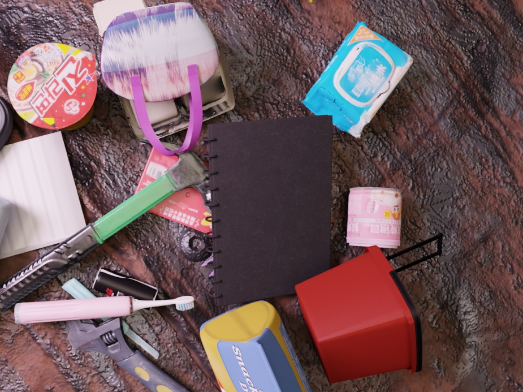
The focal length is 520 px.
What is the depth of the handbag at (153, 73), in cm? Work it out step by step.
Edges: (166, 4), (166, 155)
Actual size: about 17.8 cm
Size in pixels = 155 - 4 = 151 px
Distance = focal length * actual size / size in pixels = 520 * 17.8 / 151 = 61.3 cm
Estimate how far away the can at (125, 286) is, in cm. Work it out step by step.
Edges: (95, 277), (155, 299)
Actual size: about 8.4 cm
Size in pixels = sqrt((155 - 95)^2 + (299 - 277)^2) = 64 px
Distance = focal length * actual size / size in pixels = 520 * 8.4 / 64 = 68.2 cm
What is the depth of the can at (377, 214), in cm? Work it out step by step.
Edges: (379, 187), (379, 247)
Actual size: about 8.0 cm
Size in pixels = 247 - 187 = 60 px
Distance = focal length * actual size / size in pixels = 520 * 8.0 / 60 = 69.3 cm
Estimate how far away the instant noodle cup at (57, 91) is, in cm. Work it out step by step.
Edges: (7, 85), (97, 85)
Actual size: about 11.2 cm
Size in pixels = 97 - 7 = 90 px
Distance = focal length * actual size / size in pixels = 520 * 11.2 / 90 = 64.7 cm
